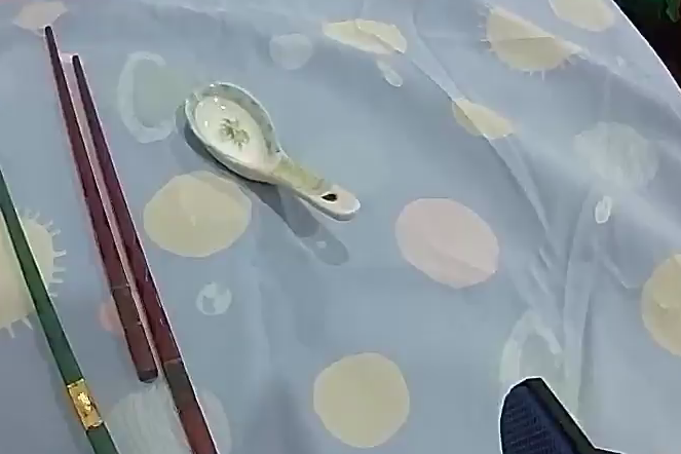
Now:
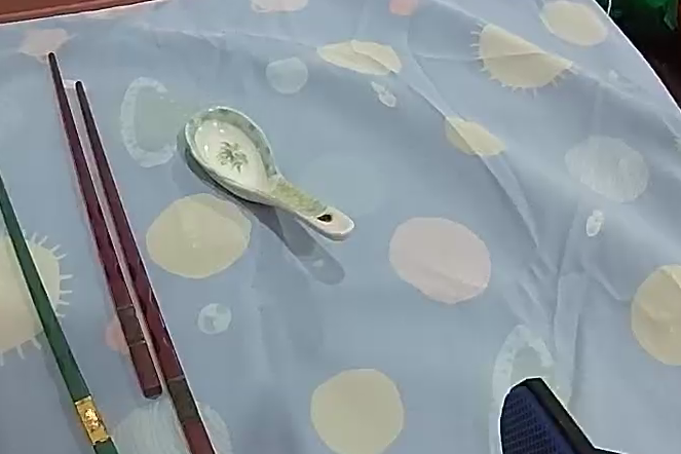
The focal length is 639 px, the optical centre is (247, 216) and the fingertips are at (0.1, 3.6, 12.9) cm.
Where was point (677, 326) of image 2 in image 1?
out of view
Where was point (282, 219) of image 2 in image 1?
[285, 198]
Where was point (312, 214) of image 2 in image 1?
[316, 193]
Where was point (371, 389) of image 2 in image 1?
[375, 375]
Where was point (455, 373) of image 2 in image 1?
[462, 359]
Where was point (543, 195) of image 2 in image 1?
[552, 180]
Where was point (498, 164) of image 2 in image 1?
[506, 147]
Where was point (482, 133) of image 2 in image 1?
[489, 115]
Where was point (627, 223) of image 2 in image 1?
[636, 211]
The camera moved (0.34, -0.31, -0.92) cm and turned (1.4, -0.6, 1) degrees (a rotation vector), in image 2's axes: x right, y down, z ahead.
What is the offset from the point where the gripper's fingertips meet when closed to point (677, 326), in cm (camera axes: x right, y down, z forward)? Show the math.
Match in image 1: out of view, so can't triangulate
Estimated depth ≈ 23.2 cm
Right of the camera ≈ 19.0 cm
Down from the camera ≈ 4.8 cm
Offset = (right, down, depth) - fingertips = (19.0, 4.8, 23.2) - (0.1, 3.6, 12.9) = (18.9, 1.2, 10.3) cm
Would closing now pinch that exact spot? no
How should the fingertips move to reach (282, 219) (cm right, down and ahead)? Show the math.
Match in image 1: (285, 198)
Lens distortion: too large to triangulate
Estimated depth ≈ 28.9 cm
Right of the camera = (x - centre x) * depth / focal length = (282 - 247) * 28.9 / 639 = 1.6 cm
Down from the camera = (y - centre y) * depth / focal length = (219 - 216) * 28.9 / 639 = 0.1 cm
Offset = (right, down, depth) - fingertips = (1.6, 0.1, 28.9) - (0.1, 3.6, 12.9) = (1.5, -3.5, 16.0) cm
Would closing now pinch that exact spot? no
